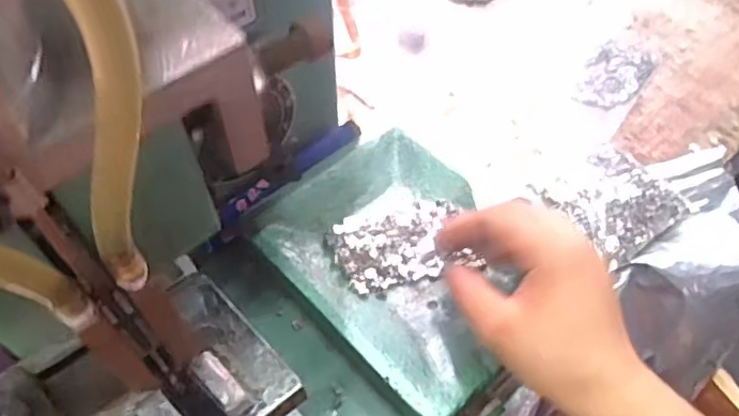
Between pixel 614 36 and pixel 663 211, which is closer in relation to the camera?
pixel 663 211

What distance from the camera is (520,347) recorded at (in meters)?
0.321

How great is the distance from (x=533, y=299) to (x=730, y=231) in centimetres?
34.7

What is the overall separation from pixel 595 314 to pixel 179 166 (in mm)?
228

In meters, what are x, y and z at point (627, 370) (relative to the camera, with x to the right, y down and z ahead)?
(0.138, 0.087, 0.321)

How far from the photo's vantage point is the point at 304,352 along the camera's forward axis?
16.51 inches

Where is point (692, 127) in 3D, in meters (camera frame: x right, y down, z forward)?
(0.351, -0.086, 0.673)

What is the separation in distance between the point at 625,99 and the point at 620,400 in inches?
17.63

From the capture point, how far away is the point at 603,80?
2.236ft

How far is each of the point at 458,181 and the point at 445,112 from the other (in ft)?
0.611

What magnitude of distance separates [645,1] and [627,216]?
1.426 feet

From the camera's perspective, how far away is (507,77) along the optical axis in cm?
67.7

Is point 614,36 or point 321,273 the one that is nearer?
point 321,273

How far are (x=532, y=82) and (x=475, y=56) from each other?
68mm

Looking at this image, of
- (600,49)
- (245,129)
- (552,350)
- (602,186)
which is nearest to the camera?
(245,129)

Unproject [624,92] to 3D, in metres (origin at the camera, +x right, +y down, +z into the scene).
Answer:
(0.275, -0.123, 0.677)

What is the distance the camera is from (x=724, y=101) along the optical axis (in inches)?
28.92

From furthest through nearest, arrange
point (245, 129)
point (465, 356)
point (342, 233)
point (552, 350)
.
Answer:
point (342, 233) → point (465, 356) → point (552, 350) → point (245, 129)

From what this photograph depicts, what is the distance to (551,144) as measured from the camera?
612mm

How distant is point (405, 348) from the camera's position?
1.294ft

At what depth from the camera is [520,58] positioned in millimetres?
700

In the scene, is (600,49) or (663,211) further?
(600,49)

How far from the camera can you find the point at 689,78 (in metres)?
0.737
